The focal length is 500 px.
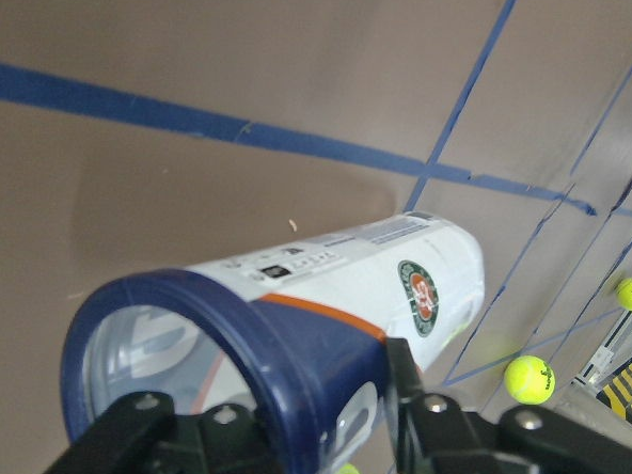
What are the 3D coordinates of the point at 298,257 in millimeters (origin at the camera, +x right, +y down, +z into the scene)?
(-6, 7, 172)

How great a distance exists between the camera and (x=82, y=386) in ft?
0.520

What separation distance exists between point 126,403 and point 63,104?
94 millimetres

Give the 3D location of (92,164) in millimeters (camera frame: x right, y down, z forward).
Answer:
(-74, -24, 168)

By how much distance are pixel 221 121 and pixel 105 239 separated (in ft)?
0.202

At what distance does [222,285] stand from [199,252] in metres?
0.086

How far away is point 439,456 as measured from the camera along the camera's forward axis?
0.090m

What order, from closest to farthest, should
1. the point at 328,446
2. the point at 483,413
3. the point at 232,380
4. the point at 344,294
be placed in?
the point at 483,413 < the point at 328,446 < the point at 344,294 < the point at 232,380

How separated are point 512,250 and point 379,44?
0.314 metres

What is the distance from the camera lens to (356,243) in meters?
0.199

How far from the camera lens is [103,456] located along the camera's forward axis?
9.3cm

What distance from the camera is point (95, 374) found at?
16.0 cm

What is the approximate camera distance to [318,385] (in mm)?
130

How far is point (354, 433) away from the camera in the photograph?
0.474ft

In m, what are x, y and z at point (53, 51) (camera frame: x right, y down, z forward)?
(-0.074, -0.052, 0.143)

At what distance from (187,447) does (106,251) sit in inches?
4.33

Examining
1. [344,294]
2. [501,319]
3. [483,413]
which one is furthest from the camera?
[501,319]

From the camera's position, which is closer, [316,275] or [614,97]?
[316,275]

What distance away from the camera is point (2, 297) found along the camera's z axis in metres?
0.173

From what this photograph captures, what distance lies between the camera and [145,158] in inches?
7.06

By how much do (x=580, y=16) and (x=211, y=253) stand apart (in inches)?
11.27

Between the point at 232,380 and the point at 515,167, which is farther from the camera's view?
the point at 515,167

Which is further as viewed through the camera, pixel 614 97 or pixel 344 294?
pixel 614 97
